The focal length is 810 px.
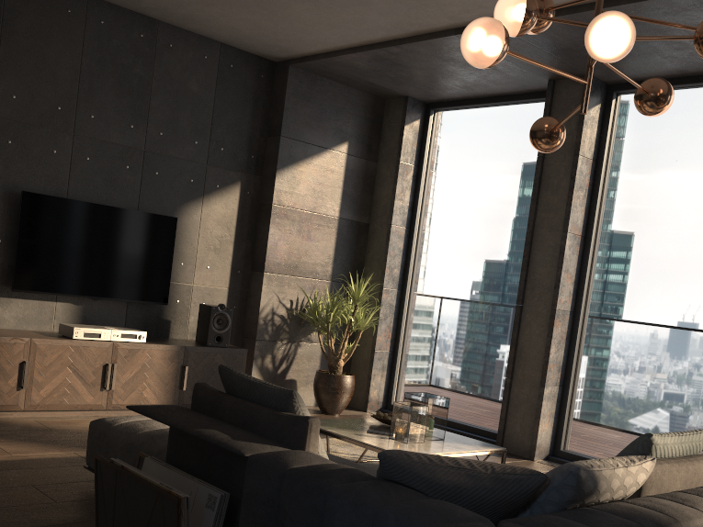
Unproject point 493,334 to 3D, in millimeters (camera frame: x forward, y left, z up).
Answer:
(7080, -1238, -624)

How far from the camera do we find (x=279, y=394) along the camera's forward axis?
303 centimetres

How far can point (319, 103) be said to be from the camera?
7472mm

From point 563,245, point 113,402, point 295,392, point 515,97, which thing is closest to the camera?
point 295,392

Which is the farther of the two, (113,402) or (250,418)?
(113,402)

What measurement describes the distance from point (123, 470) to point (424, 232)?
16.7 ft

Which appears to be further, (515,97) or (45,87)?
(515,97)

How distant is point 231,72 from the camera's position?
7.05 meters

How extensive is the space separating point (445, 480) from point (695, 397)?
398 centimetres

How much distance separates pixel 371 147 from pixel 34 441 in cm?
435

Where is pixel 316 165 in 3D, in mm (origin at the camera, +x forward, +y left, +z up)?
(7497, 318, 882)

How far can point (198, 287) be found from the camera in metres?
6.95

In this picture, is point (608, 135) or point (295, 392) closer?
point (295, 392)

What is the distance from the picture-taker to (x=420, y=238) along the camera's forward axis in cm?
784

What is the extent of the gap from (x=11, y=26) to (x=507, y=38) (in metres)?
4.02

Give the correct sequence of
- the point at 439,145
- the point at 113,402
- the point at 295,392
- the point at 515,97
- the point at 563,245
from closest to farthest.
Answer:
the point at 295,392
the point at 113,402
the point at 563,245
the point at 515,97
the point at 439,145

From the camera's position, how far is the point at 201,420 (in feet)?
10.2

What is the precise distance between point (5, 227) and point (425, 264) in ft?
12.2

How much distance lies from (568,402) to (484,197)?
6.55ft

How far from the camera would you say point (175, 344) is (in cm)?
629

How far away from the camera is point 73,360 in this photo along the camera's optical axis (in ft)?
18.6

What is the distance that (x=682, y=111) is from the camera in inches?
240

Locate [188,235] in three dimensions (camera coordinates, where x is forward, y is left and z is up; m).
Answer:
(6.86, 1.36, 0.23)
